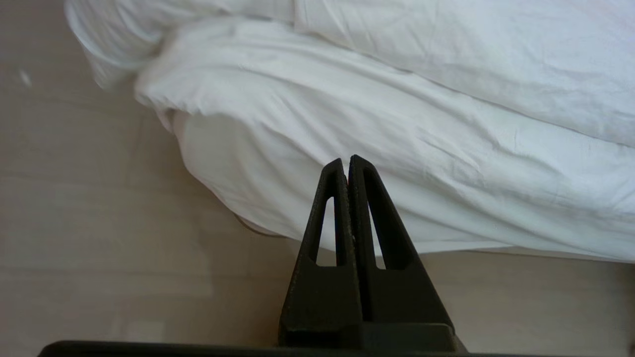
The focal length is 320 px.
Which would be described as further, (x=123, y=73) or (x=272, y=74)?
(x=123, y=73)

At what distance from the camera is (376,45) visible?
353 mm

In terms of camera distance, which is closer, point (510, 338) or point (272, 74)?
point (272, 74)

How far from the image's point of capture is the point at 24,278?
647 millimetres

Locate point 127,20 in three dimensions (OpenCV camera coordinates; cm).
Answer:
(-21.1, -18.2, 35.8)

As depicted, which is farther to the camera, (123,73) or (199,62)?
(123,73)

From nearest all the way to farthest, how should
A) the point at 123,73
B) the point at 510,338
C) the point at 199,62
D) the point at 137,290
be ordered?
the point at 199,62, the point at 123,73, the point at 137,290, the point at 510,338

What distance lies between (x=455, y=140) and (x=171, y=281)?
0.663 meters

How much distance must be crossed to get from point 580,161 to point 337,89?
39.4 cm

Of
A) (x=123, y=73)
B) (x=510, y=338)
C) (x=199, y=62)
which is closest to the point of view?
(x=199, y=62)

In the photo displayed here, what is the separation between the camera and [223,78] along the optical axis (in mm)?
330

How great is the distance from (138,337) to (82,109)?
55.9cm

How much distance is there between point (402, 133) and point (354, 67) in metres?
0.096

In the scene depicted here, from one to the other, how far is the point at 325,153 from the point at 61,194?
2.179 feet

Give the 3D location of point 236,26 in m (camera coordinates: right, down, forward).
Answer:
(-0.083, -0.162, 0.332)

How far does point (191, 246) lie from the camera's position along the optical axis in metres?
0.774

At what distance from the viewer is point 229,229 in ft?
2.681

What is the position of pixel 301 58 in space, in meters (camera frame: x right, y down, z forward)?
(-0.017, -0.134, 0.347)

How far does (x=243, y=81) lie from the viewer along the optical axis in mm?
334

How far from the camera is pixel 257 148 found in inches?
14.64

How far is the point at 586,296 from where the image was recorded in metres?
1.186

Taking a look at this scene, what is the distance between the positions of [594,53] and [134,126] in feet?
3.016

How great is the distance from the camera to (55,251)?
67.8 cm
